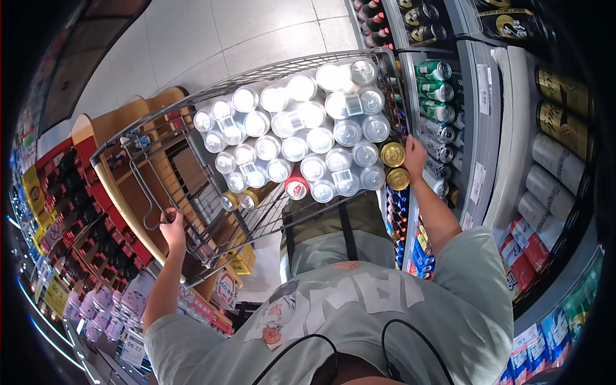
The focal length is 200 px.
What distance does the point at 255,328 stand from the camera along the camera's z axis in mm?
235

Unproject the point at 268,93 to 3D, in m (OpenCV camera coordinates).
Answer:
(-0.088, -0.229, 0.377)

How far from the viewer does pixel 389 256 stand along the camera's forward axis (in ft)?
1.755

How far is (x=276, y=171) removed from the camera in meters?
0.493

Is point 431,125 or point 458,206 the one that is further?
point 431,125

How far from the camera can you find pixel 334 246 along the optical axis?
568 mm

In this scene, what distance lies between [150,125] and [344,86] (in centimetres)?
96.8

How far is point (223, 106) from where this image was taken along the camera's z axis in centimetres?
39.6

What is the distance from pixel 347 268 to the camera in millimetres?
375

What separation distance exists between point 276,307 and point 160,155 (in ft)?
3.301

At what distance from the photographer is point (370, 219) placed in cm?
62.3

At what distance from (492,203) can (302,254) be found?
59.0 cm

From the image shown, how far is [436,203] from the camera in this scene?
0.381 metres

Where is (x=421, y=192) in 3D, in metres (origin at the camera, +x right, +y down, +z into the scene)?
(0.278, -0.016, 0.433)

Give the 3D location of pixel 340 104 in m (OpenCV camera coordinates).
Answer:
(0.064, -0.198, 0.374)

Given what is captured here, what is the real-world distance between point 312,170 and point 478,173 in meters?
0.406

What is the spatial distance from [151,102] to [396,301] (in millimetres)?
1524

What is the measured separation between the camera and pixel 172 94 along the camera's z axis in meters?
0.882

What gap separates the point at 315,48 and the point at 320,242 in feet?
3.418
